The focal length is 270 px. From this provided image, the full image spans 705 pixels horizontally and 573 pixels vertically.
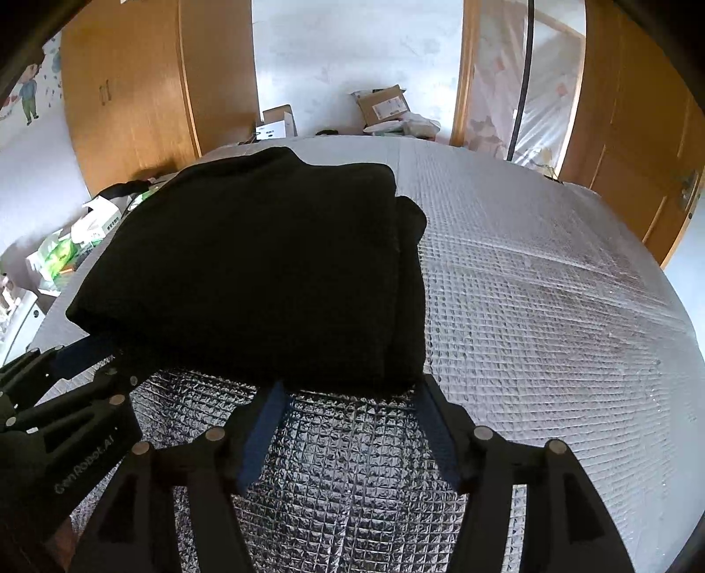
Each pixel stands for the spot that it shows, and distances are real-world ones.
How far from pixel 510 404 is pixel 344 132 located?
1.353m

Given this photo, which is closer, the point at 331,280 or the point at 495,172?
the point at 331,280

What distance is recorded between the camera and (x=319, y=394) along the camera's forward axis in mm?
127

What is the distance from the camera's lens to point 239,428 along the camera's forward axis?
0.255ft

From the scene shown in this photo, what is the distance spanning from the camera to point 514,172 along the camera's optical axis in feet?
0.903

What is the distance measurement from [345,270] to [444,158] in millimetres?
246

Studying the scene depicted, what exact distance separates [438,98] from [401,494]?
4.567 ft

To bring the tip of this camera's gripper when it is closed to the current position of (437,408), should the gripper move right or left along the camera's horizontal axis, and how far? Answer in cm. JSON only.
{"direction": "right", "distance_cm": 3.0}

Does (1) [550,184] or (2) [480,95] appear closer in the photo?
(1) [550,184]

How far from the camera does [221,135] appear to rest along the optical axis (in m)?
0.815

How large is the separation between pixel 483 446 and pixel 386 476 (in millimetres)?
53

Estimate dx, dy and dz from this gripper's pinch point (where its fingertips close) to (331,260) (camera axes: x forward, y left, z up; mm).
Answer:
(0, 10, 59)

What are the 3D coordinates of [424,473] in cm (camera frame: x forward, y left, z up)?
(10.1, -3.3, -7.5)

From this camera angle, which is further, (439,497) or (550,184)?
(550,184)

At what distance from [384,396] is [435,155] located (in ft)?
0.940

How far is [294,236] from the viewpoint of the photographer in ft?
0.451

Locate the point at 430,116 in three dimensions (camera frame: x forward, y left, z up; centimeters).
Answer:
(99.4, -38.2, 90.2)

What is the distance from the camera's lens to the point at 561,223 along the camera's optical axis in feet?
0.709

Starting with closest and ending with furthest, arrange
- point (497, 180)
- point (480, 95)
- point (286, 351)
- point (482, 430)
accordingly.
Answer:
1. point (482, 430)
2. point (286, 351)
3. point (497, 180)
4. point (480, 95)

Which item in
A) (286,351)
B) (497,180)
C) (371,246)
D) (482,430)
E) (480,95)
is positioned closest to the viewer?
(482,430)

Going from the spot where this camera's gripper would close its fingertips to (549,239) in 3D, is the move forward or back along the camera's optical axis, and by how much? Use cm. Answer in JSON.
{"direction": "forward", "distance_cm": 6.7}

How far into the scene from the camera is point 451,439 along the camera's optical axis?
2.90 inches

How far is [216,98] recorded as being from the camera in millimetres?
693

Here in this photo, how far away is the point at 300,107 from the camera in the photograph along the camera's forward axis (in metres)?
1.037

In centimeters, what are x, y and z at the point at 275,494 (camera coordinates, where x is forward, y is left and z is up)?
(9.5, 3.3, -8.3)

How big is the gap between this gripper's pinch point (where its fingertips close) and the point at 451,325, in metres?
0.064

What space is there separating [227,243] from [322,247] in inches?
2.05
